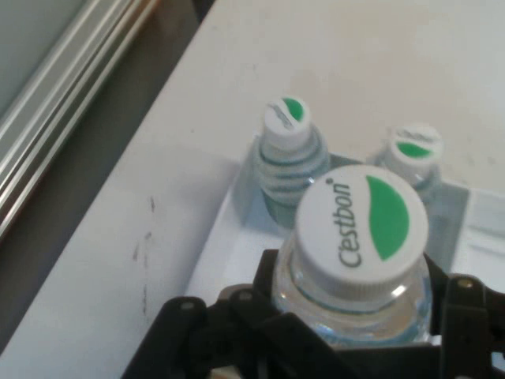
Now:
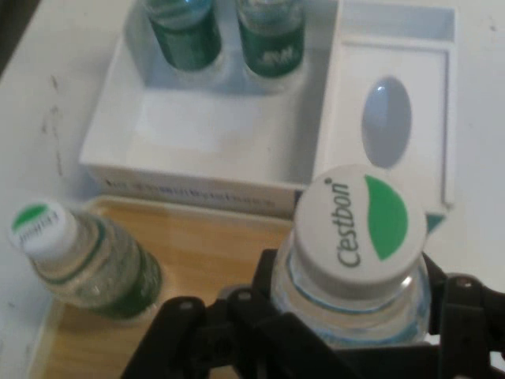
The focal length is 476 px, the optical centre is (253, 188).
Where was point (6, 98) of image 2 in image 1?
[104, 214]
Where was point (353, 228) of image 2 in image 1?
moved
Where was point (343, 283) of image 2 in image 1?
moved
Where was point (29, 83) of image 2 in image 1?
[128, 201]
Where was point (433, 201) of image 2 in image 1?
out of view
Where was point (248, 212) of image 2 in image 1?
out of view
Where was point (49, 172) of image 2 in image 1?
[133, 306]
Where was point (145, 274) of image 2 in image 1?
out of view
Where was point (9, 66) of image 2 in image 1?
[110, 179]
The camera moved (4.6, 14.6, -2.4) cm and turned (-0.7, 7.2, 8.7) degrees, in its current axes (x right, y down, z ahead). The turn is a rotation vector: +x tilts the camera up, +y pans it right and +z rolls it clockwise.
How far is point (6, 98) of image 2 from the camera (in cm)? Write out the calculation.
Same point in image 1: (104, 214)
Lens distortion: small
With the camera's turn undone = (104, 214) rotated by (0.7, -7.2, -8.7) degrees = (41, 237)
Parallax in y = 237 − 98 = 139 px
Pixels from centre = 237 − 188 = 49 px
Depth = (focal length × move down − pixels from centre × move ahead) / parallax = (476 × 14.6 − 49 × (-2.4)) / 139 = (6949.6 − (-117.6)) / 139 = 7067.2 / 139 = 50.8 cm
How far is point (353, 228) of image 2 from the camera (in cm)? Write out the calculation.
Same point in image 1: it moved, so can't triangulate
Depth ≈ 12.7 cm
